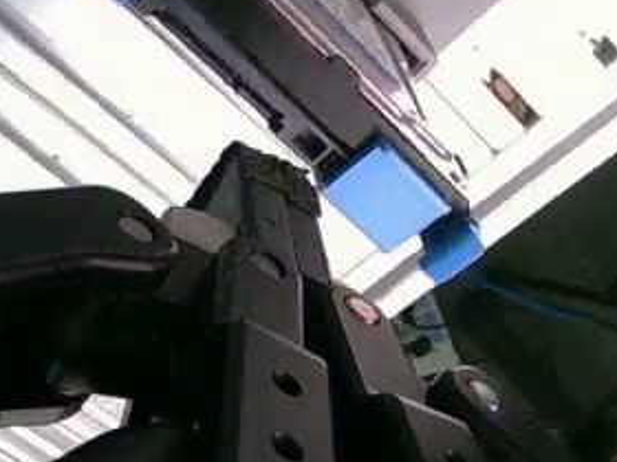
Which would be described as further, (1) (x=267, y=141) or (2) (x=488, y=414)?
(1) (x=267, y=141)

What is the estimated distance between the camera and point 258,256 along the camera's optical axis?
124 millimetres

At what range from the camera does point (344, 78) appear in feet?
0.672

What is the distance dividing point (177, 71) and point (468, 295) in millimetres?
1125

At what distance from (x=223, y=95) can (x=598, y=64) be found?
156 mm

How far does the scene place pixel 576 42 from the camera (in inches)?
14.71

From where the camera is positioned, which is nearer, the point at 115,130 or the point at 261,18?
the point at 261,18

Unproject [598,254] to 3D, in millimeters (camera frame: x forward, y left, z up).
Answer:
(1415, -444, -36)

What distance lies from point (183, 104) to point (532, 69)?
146 millimetres

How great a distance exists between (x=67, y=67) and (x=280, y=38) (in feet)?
0.615

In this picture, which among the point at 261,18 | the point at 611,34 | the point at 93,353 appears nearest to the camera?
the point at 93,353

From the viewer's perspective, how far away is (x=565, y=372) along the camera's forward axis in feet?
5.016

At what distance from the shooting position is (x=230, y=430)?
0.081 meters

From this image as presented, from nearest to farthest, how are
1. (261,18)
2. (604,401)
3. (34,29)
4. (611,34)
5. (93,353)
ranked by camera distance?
(93,353) → (261,18) → (34,29) → (611,34) → (604,401)

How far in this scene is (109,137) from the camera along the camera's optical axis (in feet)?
1.236

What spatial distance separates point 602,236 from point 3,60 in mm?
1195

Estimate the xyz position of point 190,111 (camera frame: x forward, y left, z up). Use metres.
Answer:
(0.374, 0.051, 0.052)

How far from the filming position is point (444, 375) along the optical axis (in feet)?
0.393

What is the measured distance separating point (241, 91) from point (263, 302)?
101 millimetres

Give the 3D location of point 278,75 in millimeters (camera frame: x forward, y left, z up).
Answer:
(202, 7, 36)

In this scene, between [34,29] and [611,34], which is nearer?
[34,29]

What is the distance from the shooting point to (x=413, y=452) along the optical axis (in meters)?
0.093

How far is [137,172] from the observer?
1.272 feet
